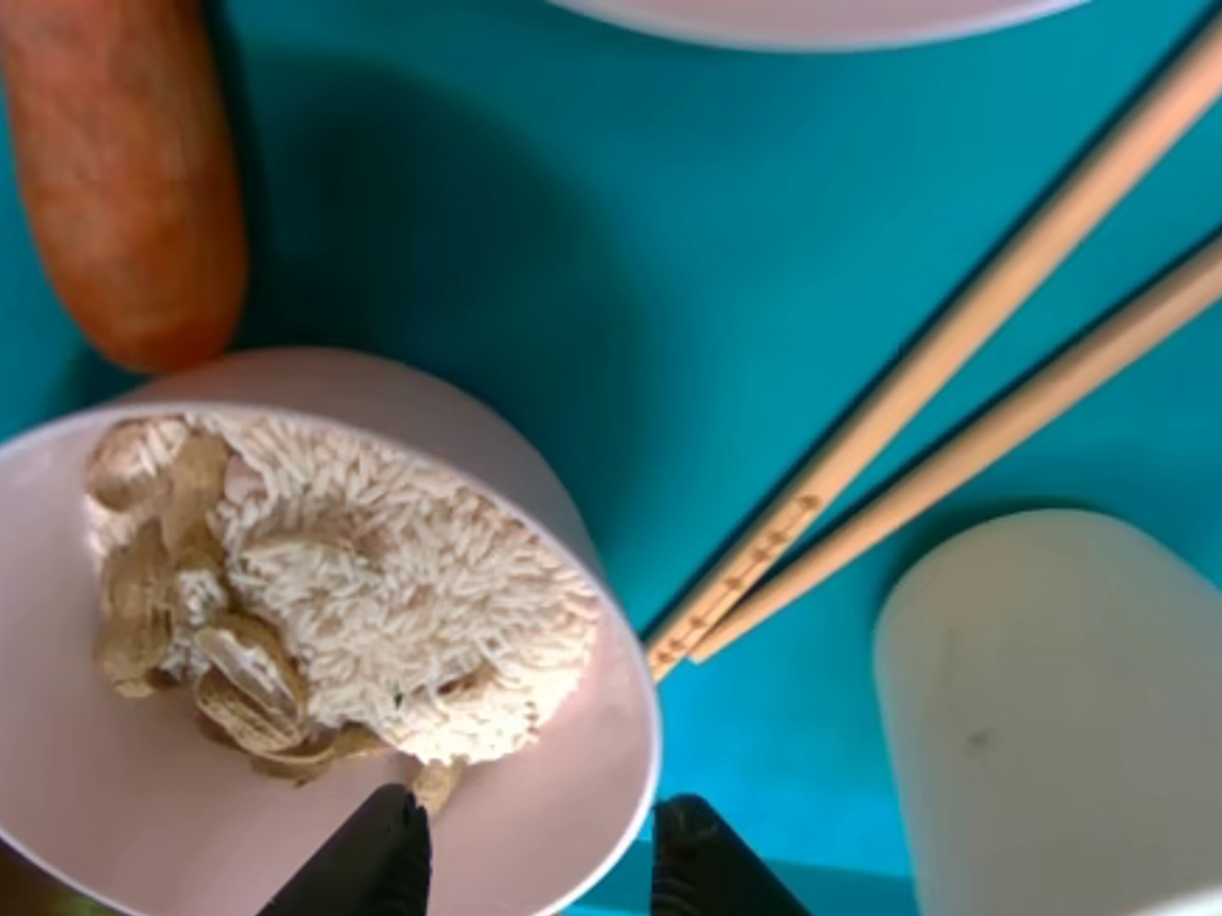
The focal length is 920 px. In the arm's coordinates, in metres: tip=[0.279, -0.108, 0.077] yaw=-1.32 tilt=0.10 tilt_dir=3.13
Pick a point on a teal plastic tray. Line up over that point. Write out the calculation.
Teal plastic tray: at (636, 226)
Going straight down, the gripper lands at: (550, 479)
Gap right in the picture ≈ 0.013 m
Gap up in the picture ≈ 0.041 m
Picture right, in the arm's axes = (cos(yaw), sin(yaw)) = (cos(-1.32), sin(-1.32)) = (0.248, -0.969)
Picture up, in the arm's axes = (-sin(yaw), cos(yaw)) = (0.969, 0.248)
Move = gap right × picture right + gap up × picture up = 0.013 × (0.248, -0.969) + 0.041 × (0.969, 0.248) = (0.043, -0.002) m
New position = tip + move = (0.279, -0.108) + (0.043, -0.002) = (0.322, -0.110) m
Length of the move = √(0.043² + (-0.002)²) = 0.043 m
Lined up before the move (within 0.02 m)? 0.043 ≥ 0.02, so no
